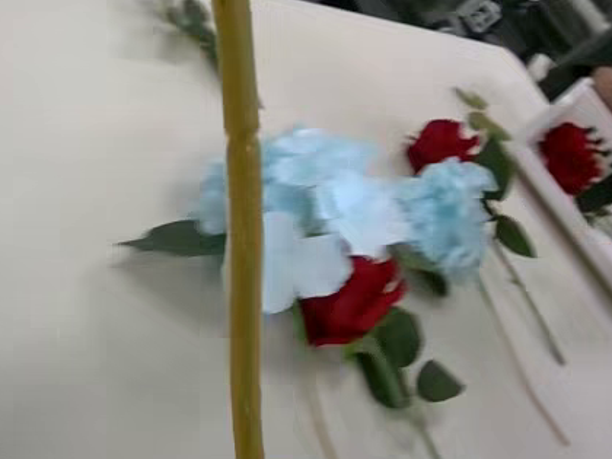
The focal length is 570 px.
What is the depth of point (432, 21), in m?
2.47
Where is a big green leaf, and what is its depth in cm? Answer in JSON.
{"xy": [175, 238], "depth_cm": 36.7}
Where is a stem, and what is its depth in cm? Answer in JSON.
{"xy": [539, 319], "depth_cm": 67.0}
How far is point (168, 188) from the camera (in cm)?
41.2
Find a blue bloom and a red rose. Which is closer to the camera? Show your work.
Blue bloom: pixel (445, 213), depth: about 52.0 cm
Red rose: pixel (370, 290), depth: about 39.7 cm
Depths: 39.7 < 52.0
Answer: red rose
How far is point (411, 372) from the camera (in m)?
0.47
